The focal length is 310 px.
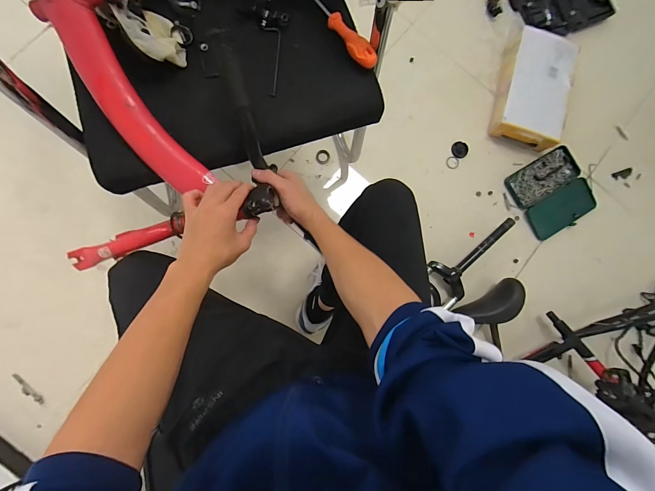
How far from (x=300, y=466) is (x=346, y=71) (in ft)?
1.80

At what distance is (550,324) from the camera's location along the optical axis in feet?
3.17

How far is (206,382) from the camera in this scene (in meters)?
0.42

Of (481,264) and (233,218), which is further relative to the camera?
(481,264)

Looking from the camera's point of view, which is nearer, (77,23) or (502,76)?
(77,23)

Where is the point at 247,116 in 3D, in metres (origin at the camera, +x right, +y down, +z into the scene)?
(-0.117, -0.189, 0.453)

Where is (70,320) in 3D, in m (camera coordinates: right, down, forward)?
(-0.759, 0.221, 0.910)

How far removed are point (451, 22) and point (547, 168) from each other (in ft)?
1.94

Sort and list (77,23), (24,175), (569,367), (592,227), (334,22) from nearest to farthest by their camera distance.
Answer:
1. (77,23)
2. (334,22)
3. (24,175)
4. (569,367)
5. (592,227)

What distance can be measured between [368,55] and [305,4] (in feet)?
0.47

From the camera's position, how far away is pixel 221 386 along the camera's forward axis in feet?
1.36

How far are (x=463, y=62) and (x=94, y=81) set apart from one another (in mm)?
1086

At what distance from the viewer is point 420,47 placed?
3.396ft

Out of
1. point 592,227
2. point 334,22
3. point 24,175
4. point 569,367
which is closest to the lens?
point 334,22

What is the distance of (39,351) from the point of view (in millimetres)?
867

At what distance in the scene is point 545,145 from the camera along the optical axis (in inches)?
38.65

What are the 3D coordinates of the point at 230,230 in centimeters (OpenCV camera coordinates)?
(-13.2, -2.0, 41.9)

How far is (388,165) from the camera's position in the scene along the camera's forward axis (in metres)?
1.04

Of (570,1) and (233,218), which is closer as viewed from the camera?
(233,218)

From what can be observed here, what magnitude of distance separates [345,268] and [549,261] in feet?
4.43

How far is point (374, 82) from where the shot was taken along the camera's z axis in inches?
20.60

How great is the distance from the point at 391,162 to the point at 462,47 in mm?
468

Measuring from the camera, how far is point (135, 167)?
0.49m
